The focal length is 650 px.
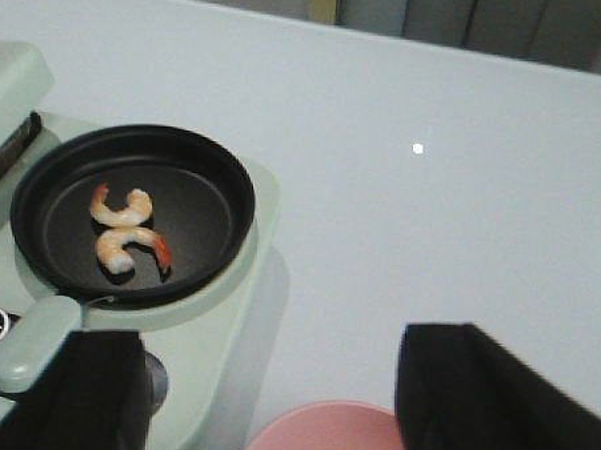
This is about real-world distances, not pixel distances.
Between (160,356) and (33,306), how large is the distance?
0.253ft

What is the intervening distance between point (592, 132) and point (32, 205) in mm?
539

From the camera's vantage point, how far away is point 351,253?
0.536m

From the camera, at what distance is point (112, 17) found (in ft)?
2.468

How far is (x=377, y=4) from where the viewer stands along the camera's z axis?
1.155 m

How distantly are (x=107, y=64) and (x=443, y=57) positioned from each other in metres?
0.376

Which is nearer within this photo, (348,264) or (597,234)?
(348,264)

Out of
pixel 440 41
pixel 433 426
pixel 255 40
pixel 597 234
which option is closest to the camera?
pixel 433 426

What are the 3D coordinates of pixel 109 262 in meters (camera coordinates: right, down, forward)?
(-0.124, 0.025, 0.421)

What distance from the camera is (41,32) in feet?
2.358

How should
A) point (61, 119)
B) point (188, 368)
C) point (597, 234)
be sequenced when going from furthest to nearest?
point (597, 234) → point (61, 119) → point (188, 368)

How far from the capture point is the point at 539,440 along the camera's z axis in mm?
78

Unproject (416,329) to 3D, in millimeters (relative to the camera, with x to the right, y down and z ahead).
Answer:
(18, 16, 106)

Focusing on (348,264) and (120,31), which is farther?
(120,31)

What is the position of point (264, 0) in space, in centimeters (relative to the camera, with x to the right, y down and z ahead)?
(-7.9, -49.4, 142.4)

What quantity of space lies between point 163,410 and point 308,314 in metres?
0.155

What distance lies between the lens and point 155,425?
1.160 ft

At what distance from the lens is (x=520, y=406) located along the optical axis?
8.4 cm

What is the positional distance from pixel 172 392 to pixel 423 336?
11.43 inches

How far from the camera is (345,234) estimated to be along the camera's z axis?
54.9 cm

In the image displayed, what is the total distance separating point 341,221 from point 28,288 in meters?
0.260

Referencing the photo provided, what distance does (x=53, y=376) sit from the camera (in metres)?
0.093

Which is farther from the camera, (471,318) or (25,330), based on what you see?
(471,318)
